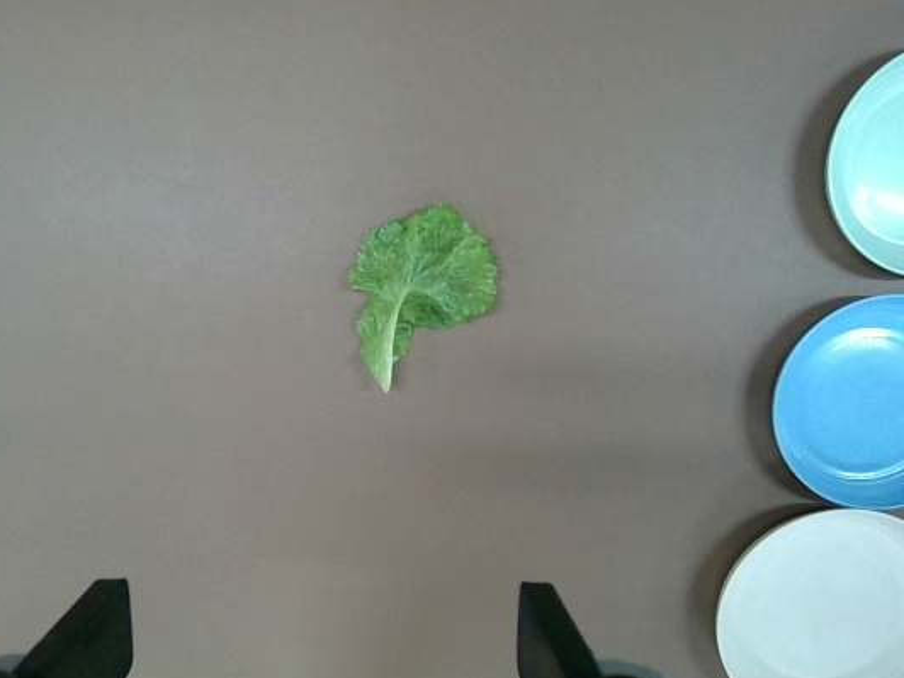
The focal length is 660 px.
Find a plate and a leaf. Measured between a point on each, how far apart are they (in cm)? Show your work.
Plate: pixel (838, 401), depth ~ 60.3 cm
Leaf: pixel (425, 269), depth ~ 59.5 cm
Gap across the image ~ 40.2 cm
Depth gap = 60.3 - 59.5 = 0.8 cm
Distance = sqrt(gap across the image**2 + depth gap**2) = sqrt(40.2**2 + 0.8**2) = 40.2 cm
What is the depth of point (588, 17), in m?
0.571
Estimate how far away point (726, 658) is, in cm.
63.4
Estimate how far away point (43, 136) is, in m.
0.604
